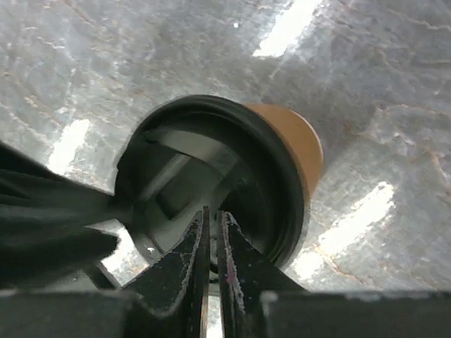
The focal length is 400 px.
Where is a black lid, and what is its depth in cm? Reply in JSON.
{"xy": [203, 152], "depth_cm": 14.8}
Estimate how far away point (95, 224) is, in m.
0.155
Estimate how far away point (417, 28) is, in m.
0.196
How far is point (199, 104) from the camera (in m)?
0.157
